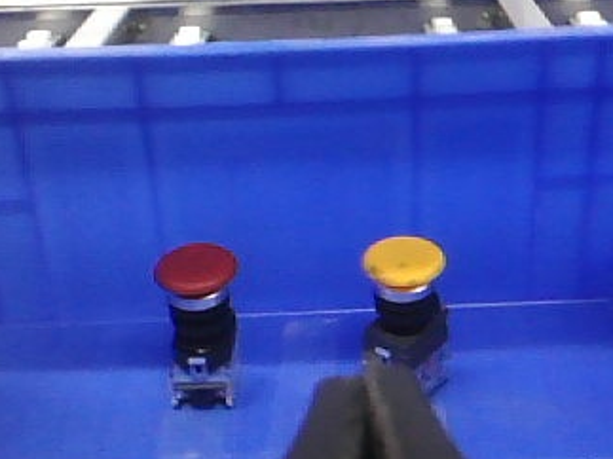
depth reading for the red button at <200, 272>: 44 cm
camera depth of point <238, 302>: 53 cm
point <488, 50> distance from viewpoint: 46 cm
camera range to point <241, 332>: 52 cm
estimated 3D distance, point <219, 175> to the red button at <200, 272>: 7 cm
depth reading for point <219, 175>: 49 cm
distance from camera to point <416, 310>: 44 cm
